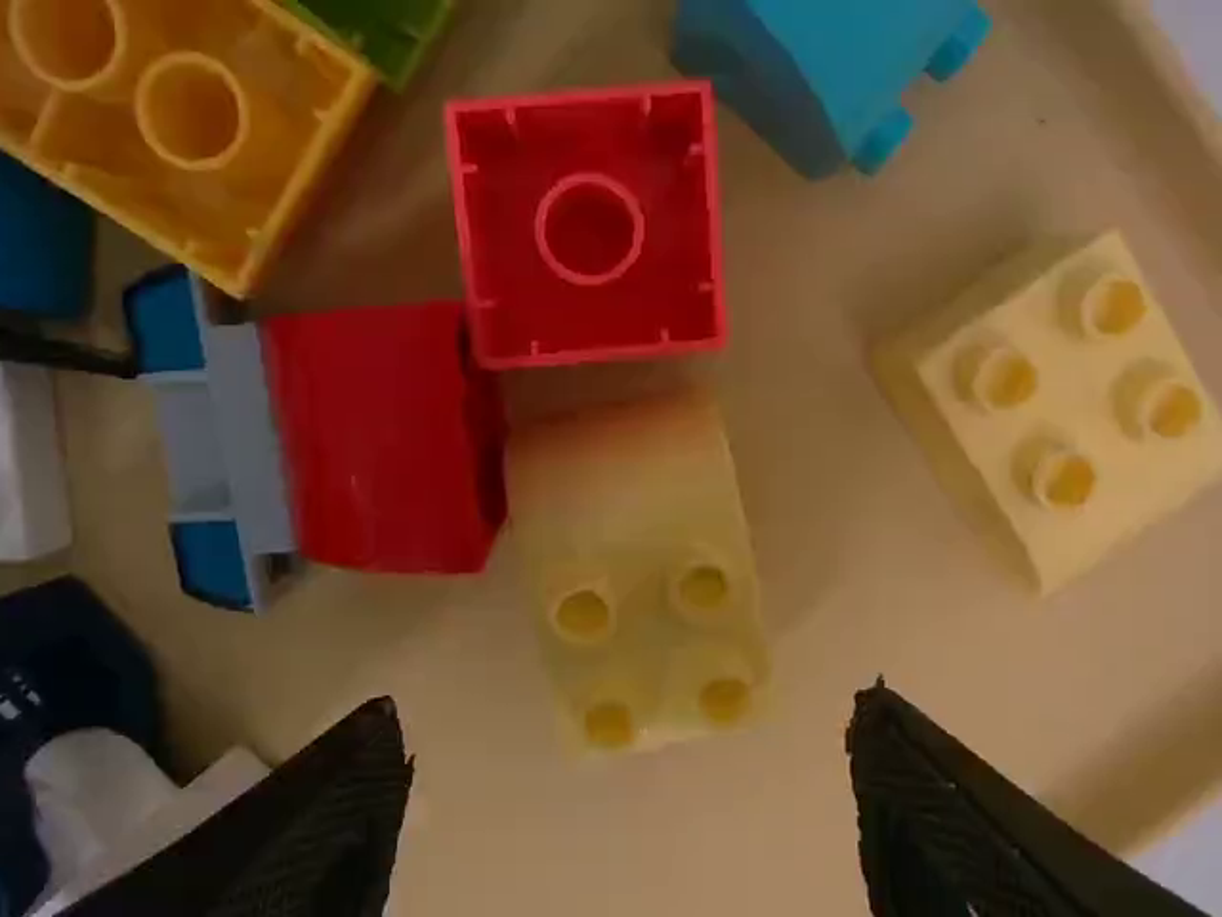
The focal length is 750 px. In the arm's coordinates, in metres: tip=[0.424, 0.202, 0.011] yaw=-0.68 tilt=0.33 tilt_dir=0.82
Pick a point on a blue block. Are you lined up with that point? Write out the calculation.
Blue block: at (821, 65)
Where the gripper would land: (629, 704)
Error right in the picture ≈ 0.023 m
Error up in the picture ≈ 0.081 m
Picture right, in the arm's axes = (cos(yaw), sin(yaw)) = (cos(-0.68), sin(-0.68)) = (0.778, -0.629)
Picture up, in the arm's axes = (-sin(yaw), cos(yaw)) = (0.629, 0.778)
Move = error right * picture right + error up * picture up = 0.023 * (0.778, -0.629) + 0.081 * (0.629, 0.778) = (0.069, 0.049) m
Goal = tip + move = (0.424, 0.202) + (0.069, 0.049) = (0.493, 0.251) m
Distance to move = sqrt(0.069^2 + 0.049^2) = 0.085 m
Lined up (within 0.02 m)? 0.085 >= 0.02, so no
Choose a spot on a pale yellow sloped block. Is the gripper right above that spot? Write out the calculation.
Pale yellow sloped block: at (640, 575)
Where the gripper would land: (629, 704)
Error right in the picture ≈ 0.001 m
Error up in the picture ≈ 0.019 m
Picture right, in the arm's axes = (cos(yaw), sin(yaw)) = (cos(-0.68), sin(-0.68)) = (0.778, -0.629)
Picture up, in the arm's axes = (-sin(yaw), cos(yaw)) = (0.629, 0.778)
Move = error right * picture right + error up * picture up = 0.001 * (0.778, -0.629) + 0.019 * (0.629, 0.778) = (0.013, 0.014) m
Goal = tip + move = (0.424, 0.202) + (0.013, 0.014) = (0.437, 0.216) m
Distance to move = sqrt(0.013^2 + 0.014^2) = 0.019 m
Lined up (within 0.02 m)? 0.019 < 0.02, so yes
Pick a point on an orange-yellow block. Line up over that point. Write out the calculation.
Orange-yellow block: at (193, 115)
Where the gripper would land: (629, 704)
Error right in the picture ≈ -0.054 m
Error up in the picture ≈ 0.078 m
Picture right, in the arm's axes = (cos(yaw), sin(yaw)) = (cos(-0.68), sin(-0.68)) = (0.778, -0.629)
Picture up, in the arm's axes = (-sin(yaw), cos(yaw)) = (0.629, 0.778)
Move = error right * picture right + error up * picture up = -0.054 * (0.778, -0.629) + 0.078 * (0.629, 0.778) = (0.007, 0.095) m
Goal = tip + move = (0.424, 0.202) + (0.007, 0.095) = (0.431, 0.297) m
Distance to move = sqrt(0.007^2 + 0.095^2) = 0.095 m
Lined up already (within 0.02 m)? 0.095 >= 0.02, so no
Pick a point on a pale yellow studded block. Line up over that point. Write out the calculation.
Pale yellow studded block: at (1051, 409)
Where the gripper would land: (629, 704)
Error right in the picture ≈ 0.058 m
Error up in the picture ≈ 0.040 m
Picture right, in the arm's axes = (cos(yaw), sin(yaw)) = (cos(-0.68), sin(-0.68)) = (0.778, -0.629)
Picture up, in the arm's axes = (-sin(yaw), cos(yaw)) = (0.629, 0.778)
Move = error right * picture right + error up * picture up = 0.058 * (0.778, -0.629) + 0.040 * (0.629, 0.778) = (0.070, -0.005) m
Goal = tip + move = (0.424, 0.202) + (0.070, -0.005) = (0.494, 0.197) m
Distance to move = sqrt(0.070^2 + (-0.005)^2) = 0.070 m
Lined up already (within 0.02 m)? 0.070 >= 0.02, so no
